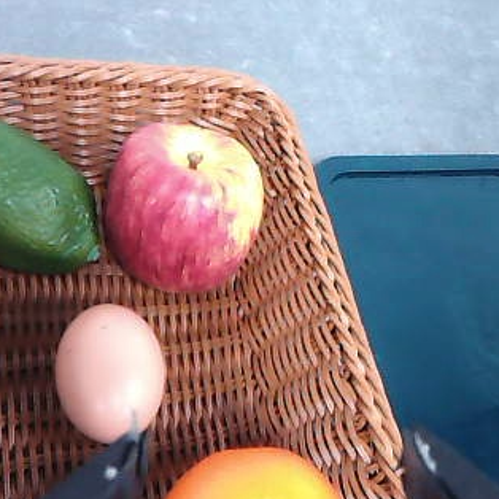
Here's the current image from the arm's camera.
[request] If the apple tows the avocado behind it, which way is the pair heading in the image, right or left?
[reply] Right.
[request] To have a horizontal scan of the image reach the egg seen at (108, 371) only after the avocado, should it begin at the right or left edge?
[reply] Left.
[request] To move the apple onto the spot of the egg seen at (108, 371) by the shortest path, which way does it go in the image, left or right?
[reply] Left.
